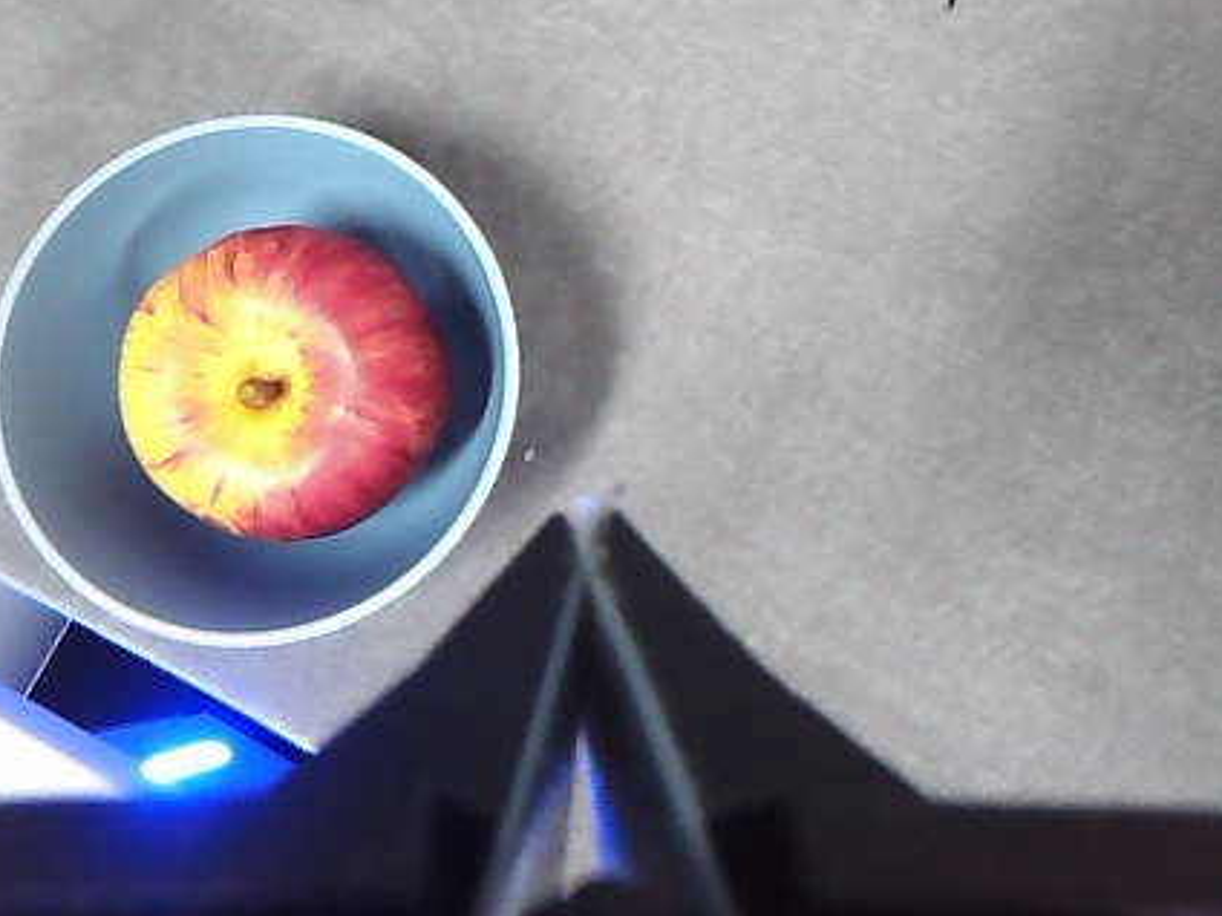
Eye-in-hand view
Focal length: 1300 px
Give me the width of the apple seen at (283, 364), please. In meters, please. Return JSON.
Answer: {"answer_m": 0.070}
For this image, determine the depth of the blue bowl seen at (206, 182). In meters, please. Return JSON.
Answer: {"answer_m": 0.323}
